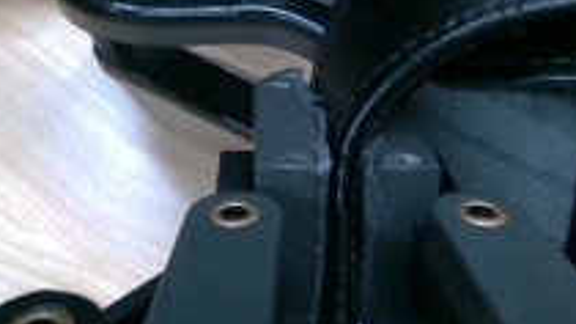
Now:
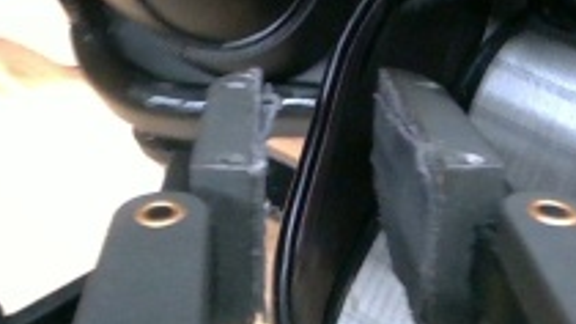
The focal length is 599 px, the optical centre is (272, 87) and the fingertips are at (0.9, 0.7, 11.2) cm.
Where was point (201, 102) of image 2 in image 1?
[162, 12]
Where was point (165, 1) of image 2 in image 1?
out of view
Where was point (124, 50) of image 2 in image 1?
out of view
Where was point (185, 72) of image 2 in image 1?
out of view
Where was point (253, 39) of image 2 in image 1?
out of view
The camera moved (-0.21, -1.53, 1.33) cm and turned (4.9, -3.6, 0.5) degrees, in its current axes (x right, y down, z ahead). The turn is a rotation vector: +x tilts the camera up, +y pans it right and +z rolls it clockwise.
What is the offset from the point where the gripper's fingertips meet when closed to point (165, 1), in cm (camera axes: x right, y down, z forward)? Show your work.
Match in image 1: out of view, so can't triangulate
Estimated depth ≈ 16.1 cm
Right of the camera = (x − centre x) × depth ÷ focal length = (165 − 272) × 16.1 ÷ 599 = -2.9 cm
Down from the camera = (y − centre y) × depth ÷ focal length = (1 − 87) × 16.1 ÷ 599 = -2.3 cm
From the fingertips = (right, down, depth) − fingertips = (-2.9, -2.3, 16.1) − (0.9, 0.7, 11.2) = (-3.8, -3.0, 4.9) cm
Is that point where the fingertips would close? no
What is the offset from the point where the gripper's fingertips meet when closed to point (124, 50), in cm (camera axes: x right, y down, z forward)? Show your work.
Match in image 1: out of view, so can't triangulate
Estimated depth ≈ 24.2 cm
Right of the camera = (x − centre x) × depth ÷ focal length = (124 − 272) × 24.2 ÷ 599 = -6.0 cm
Down from the camera = (y − centre y) × depth ÷ focal length = (50 − 87) × 24.2 ÷ 599 = -1.5 cm
From the fingertips = (right, down, depth) − fingertips = (-6.0, -1.5, 24.2) − (0.9, 0.7, 11.2) = (-6.9, -2.2, 13.0) cm
Is that point where the fingertips would close? no
